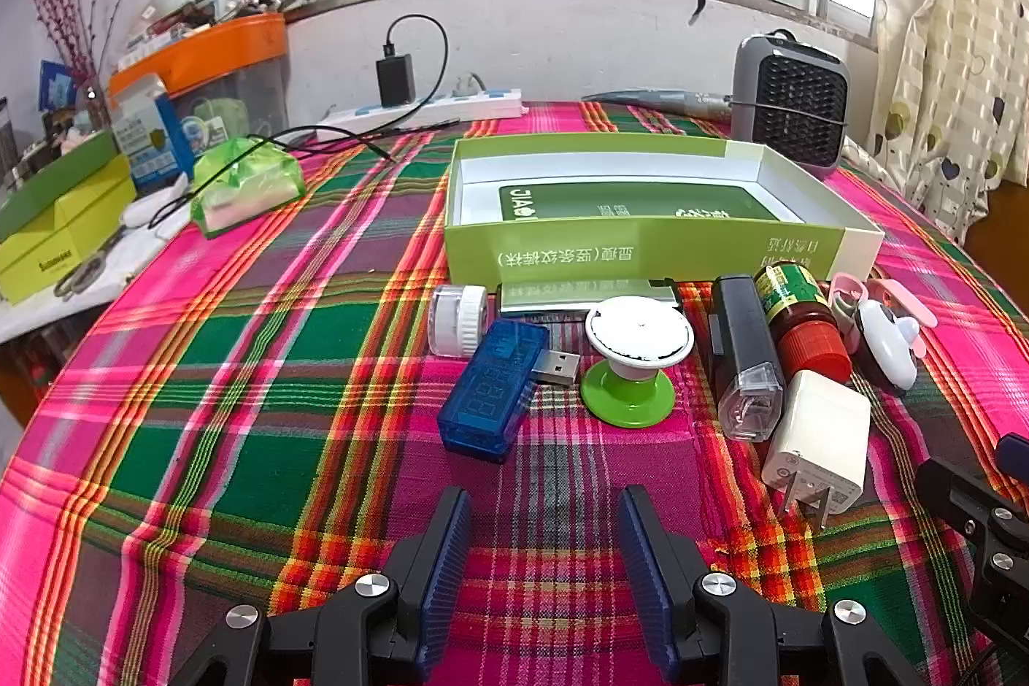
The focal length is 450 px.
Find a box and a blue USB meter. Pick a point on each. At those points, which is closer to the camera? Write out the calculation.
Box: at (602, 222), depth ~ 17.8 cm
Blue USB meter: at (480, 416), depth ~ 13.4 cm
Depths: 13.4 < 17.8
Answer: blue USB meter
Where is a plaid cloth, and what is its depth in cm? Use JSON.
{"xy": [237, 439], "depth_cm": 14.4}
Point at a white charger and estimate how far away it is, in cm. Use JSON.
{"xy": [817, 455], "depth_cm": 11.5}
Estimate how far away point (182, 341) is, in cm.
18.8
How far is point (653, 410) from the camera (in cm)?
14.8
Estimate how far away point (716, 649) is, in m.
0.064
